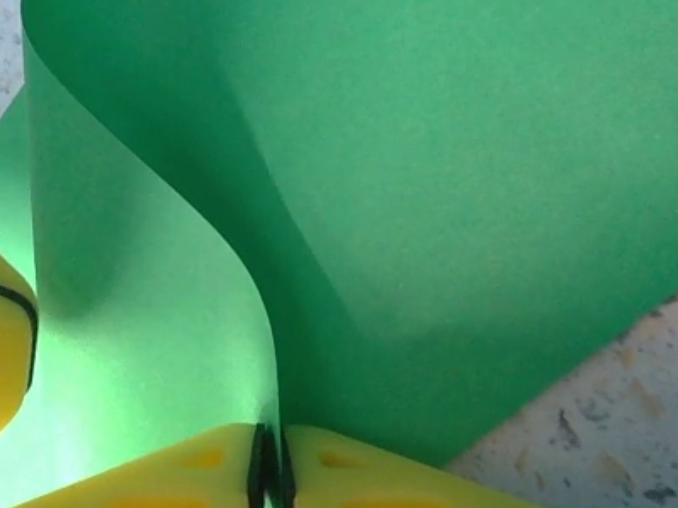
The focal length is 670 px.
* **in-plane offset from the tool axis to the green sheet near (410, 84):** Right 1.8 cm, then up 4.9 cm.
* **the green sheet distance from viewpoint:** 8.3 cm.
